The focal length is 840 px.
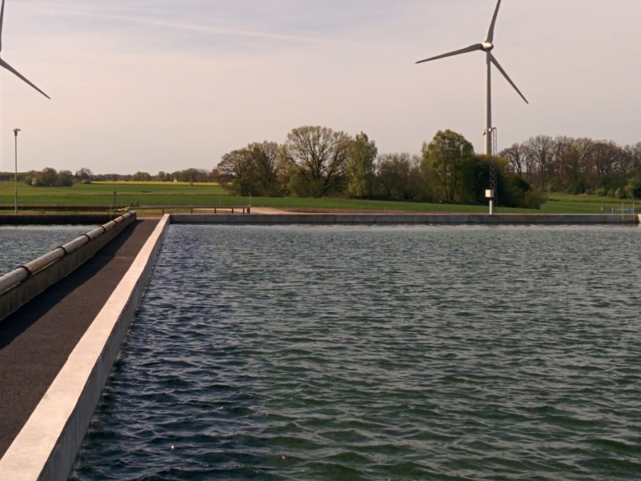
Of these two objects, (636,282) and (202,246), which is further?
(202,246)

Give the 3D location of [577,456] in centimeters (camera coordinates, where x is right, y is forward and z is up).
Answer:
(307, 1112, -261)

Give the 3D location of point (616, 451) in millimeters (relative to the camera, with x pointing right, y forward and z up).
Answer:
(3627, 11440, -2608)

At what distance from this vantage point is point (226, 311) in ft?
72.3

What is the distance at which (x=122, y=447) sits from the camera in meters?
10.6

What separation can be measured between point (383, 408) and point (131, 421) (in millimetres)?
3694

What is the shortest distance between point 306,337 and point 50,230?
40.9 meters

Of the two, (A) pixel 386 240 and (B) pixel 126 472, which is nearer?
(B) pixel 126 472

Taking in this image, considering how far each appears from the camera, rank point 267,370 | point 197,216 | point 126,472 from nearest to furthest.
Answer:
1. point 126,472
2. point 267,370
3. point 197,216

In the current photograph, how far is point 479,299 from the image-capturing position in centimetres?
2544

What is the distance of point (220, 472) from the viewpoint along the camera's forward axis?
391 inches

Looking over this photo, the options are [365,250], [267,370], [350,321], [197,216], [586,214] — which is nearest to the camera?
[267,370]

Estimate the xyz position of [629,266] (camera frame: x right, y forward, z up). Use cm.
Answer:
(1274, 3777, -98)

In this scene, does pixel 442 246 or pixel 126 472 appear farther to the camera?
pixel 442 246

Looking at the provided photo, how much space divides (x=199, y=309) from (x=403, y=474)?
1310 centimetres

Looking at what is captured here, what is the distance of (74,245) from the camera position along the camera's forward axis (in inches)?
1051

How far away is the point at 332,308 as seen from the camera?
22.7 meters

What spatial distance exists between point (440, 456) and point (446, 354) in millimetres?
6292

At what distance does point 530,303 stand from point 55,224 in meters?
44.8

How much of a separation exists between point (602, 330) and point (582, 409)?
782 centimetres

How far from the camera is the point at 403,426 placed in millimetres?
11953

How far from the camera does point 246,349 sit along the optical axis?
17085 mm

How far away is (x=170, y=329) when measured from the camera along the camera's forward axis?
63.8 ft
